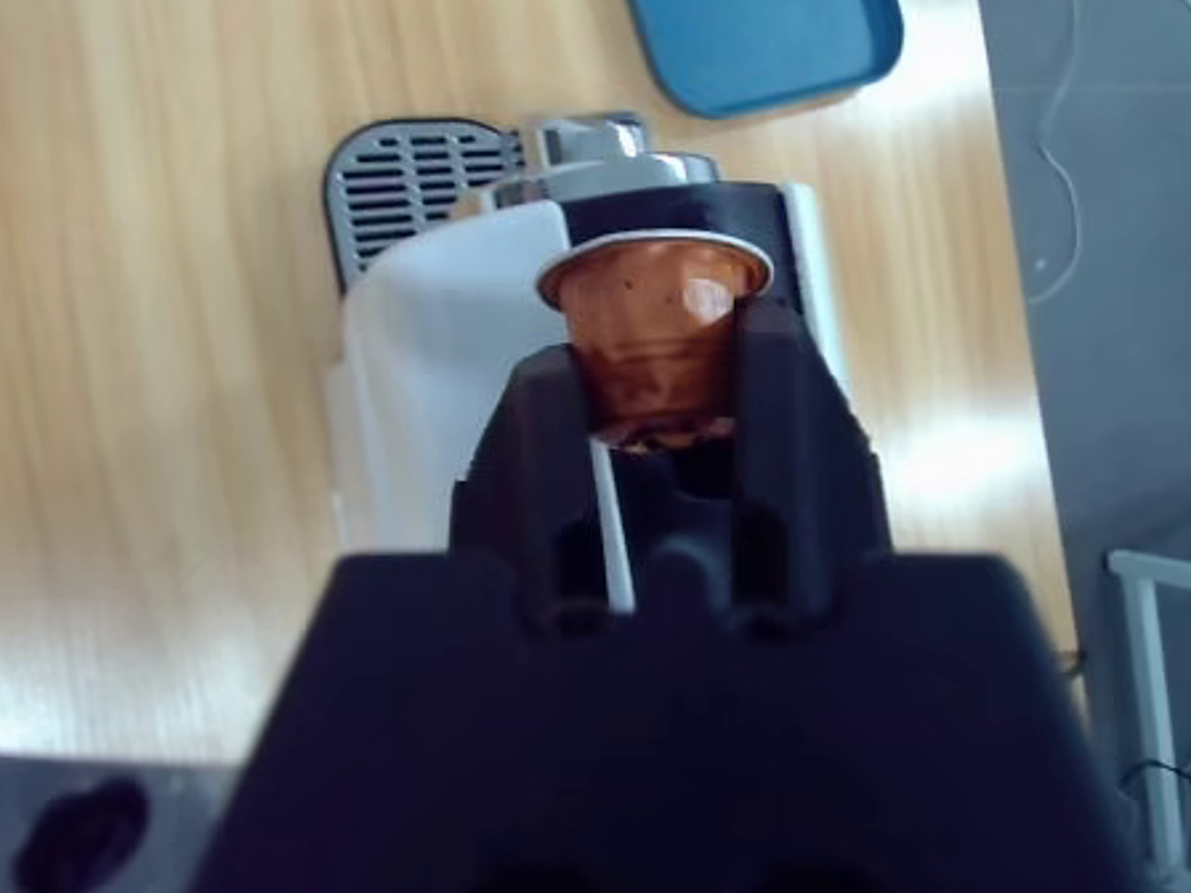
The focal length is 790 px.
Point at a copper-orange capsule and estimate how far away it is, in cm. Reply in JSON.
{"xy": [652, 312], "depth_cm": 10.7}
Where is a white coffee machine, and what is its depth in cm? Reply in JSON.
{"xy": [418, 389], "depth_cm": 15.1}
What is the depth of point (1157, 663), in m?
1.65
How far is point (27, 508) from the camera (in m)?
0.27
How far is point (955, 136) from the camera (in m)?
0.49
